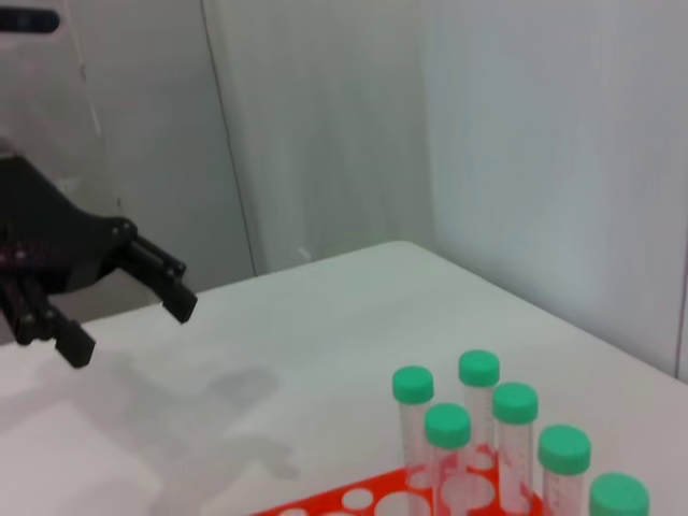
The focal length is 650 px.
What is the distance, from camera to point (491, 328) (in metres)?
0.677

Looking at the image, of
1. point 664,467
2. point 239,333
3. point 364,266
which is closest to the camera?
point 664,467

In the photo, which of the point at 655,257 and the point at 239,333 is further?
the point at 239,333

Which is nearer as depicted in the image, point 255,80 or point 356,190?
point 356,190

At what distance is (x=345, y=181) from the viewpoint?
1.191 metres

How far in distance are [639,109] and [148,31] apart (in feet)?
4.658

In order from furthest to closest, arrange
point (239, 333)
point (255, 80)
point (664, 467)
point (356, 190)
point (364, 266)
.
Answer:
point (255, 80)
point (356, 190)
point (364, 266)
point (239, 333)
point (664, 467)

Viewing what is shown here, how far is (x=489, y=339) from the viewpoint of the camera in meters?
0.658

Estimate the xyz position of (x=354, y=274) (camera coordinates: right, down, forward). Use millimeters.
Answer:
(4, 19, 842)

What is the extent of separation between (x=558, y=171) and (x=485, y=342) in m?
0.188

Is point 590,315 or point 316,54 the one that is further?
point 316,54

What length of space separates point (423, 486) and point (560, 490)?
115 millimetres

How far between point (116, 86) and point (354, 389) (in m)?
1.374

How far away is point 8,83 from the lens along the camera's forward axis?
5.215 ft

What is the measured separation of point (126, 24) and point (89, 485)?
4.670ft

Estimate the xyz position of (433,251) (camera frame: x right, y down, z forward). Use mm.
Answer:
(120, -13, 948)

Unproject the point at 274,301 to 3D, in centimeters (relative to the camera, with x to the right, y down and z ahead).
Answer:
(-9.2, 5.0, 78.3)

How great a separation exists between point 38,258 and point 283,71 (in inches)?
41.88

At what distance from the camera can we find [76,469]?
51.7 cm

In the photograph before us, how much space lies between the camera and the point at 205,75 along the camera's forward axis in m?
1.747

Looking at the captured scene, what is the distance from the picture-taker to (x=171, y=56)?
1.703 m

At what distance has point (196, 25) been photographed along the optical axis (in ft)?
5.571

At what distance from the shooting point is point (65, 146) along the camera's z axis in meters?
1.691
